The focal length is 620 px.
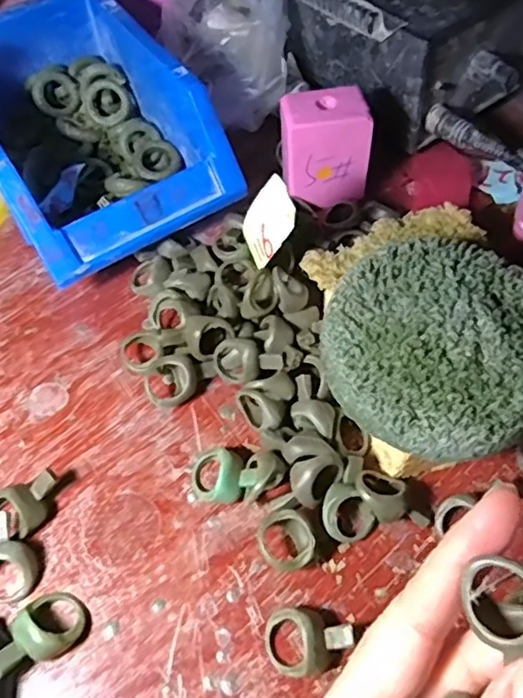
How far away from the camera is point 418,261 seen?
28.5 centimetres

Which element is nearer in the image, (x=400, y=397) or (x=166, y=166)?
(x=400, y=397)

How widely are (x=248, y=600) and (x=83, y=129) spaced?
302 millimetres

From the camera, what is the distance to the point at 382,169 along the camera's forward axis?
410mm

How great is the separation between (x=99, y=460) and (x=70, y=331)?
3.19 inches

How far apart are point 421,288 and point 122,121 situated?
24.4cm

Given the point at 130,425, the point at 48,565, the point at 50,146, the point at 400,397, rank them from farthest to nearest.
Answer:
the point at 50,146 → the point at 130,425 → the point at 48,565 → the point at 400,397

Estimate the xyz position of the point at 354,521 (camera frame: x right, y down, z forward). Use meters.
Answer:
(0.043, 0.079, 0.291)

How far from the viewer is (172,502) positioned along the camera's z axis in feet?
0.99

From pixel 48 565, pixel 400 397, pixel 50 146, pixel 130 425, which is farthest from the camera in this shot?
pixel 50 146

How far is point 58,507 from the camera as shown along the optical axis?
30.3 centimetres

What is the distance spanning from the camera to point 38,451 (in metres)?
0.32

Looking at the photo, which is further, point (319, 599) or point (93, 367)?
point (93, 367)

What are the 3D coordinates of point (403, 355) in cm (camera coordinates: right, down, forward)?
(6.1, 0.3, 26.3)

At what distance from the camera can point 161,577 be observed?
0.935ft

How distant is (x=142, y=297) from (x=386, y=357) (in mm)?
160

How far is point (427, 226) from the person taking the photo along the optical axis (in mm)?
340

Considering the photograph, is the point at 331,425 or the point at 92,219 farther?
the point at 92,219

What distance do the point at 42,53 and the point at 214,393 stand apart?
0.27m

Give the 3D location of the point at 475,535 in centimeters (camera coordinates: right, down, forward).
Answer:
(6.4, 5.5, 18.5)

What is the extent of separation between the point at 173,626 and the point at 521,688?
15.3 centimetres

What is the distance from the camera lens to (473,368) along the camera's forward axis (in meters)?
0.26

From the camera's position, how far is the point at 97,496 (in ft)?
1.00
